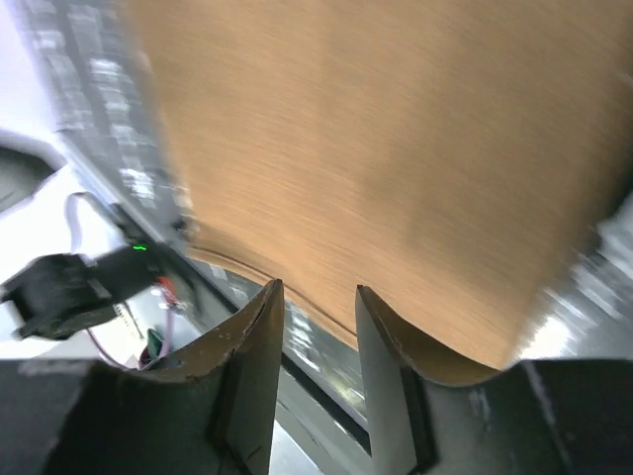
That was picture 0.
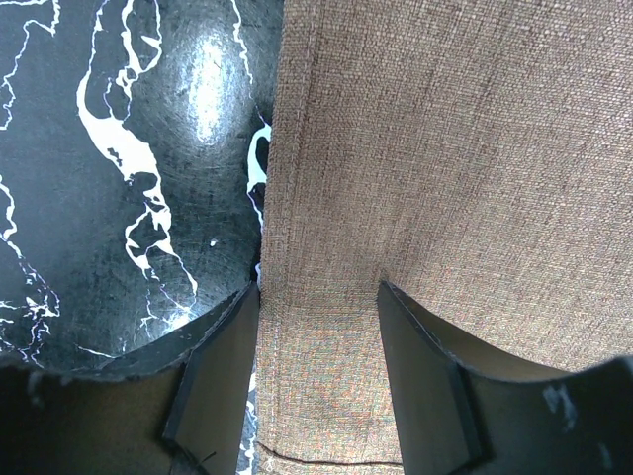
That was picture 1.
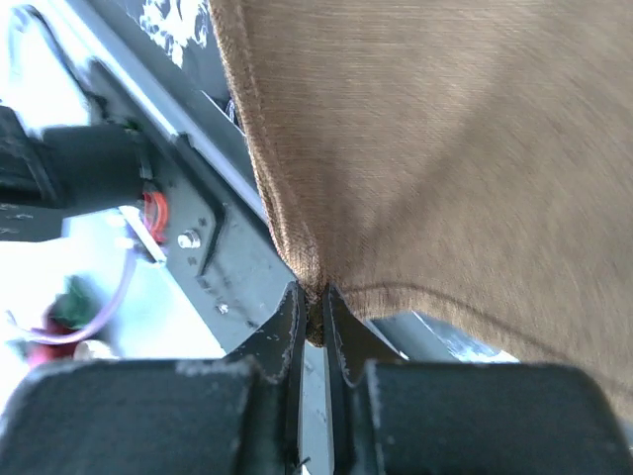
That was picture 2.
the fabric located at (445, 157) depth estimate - 14.8 cm
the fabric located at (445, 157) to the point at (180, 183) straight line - 19.0 cm
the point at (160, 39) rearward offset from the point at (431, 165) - 10.4 cm
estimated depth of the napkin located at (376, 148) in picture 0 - 15.8 cm
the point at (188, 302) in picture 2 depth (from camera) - 32.9 cm
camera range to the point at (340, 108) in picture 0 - 16.1 cm
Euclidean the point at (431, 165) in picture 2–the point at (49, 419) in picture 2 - 14.4 cm
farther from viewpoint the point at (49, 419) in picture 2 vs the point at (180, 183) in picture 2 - the point at (180, 183) in picture 2
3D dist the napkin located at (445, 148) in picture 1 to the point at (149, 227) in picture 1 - 10.6 cm
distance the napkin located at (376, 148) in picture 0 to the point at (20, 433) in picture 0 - 14.6 cm
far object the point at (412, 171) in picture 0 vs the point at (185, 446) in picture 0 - the point at (412, 171) in picture 0
